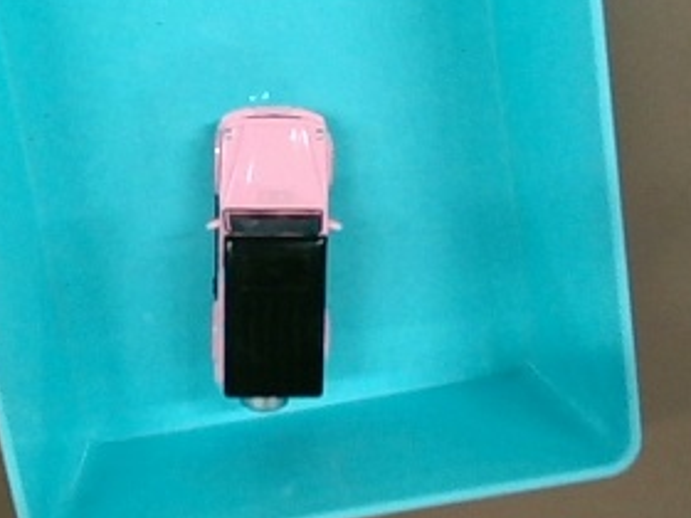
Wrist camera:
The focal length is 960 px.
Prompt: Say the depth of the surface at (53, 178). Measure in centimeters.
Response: 42.2 cm

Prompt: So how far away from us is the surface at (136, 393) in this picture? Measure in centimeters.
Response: 44.8 cm

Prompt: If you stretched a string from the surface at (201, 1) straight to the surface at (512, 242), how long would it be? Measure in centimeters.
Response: 17.9 cm

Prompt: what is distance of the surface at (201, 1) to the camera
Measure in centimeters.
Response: 41.5 cm

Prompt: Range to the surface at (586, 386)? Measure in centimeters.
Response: 40.3 cm

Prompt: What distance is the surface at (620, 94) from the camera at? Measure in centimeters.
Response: 44.9 cm

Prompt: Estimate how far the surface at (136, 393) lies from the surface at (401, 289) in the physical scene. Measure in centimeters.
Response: 13.4 cm

